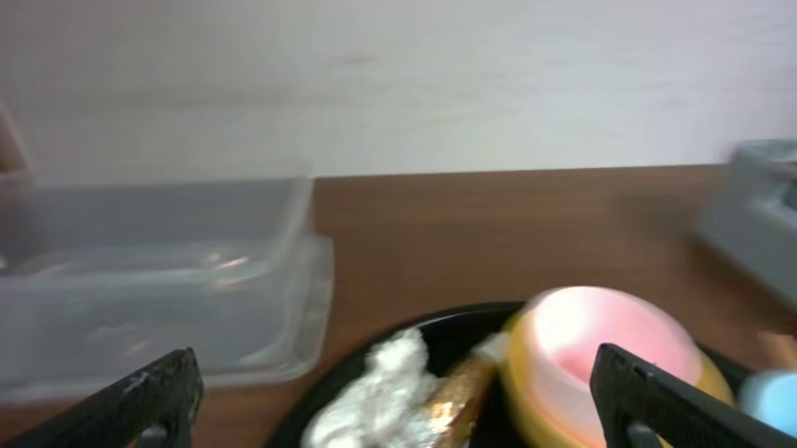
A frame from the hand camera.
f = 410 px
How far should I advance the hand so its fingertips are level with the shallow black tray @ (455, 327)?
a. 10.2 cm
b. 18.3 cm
b
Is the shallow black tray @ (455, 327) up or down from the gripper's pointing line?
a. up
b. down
b
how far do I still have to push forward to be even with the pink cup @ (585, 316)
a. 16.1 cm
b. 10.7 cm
b
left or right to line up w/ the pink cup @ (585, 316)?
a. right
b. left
a
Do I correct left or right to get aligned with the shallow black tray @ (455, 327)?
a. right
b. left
a
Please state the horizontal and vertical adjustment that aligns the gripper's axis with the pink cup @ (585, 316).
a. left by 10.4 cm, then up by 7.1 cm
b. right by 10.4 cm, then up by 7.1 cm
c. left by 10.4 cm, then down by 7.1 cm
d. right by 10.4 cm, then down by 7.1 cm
d
